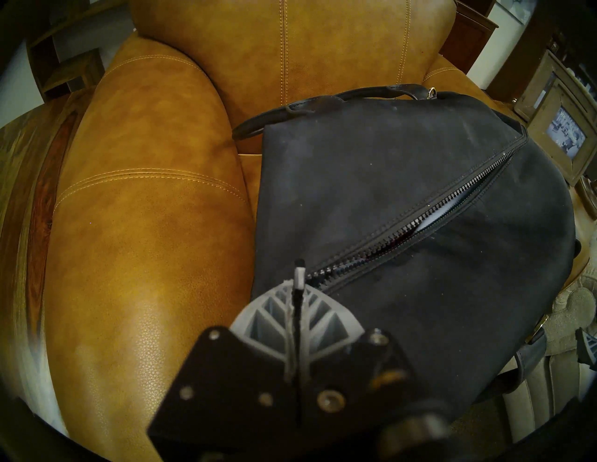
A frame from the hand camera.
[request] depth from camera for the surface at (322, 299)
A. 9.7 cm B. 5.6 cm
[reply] A.
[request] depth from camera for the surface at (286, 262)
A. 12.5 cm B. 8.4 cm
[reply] A.
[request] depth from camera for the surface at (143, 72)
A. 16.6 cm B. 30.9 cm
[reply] B.
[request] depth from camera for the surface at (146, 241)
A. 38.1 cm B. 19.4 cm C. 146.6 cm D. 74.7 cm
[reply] B.
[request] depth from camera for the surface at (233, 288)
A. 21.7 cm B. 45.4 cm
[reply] A.
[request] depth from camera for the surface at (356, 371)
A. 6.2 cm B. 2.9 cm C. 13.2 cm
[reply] A.
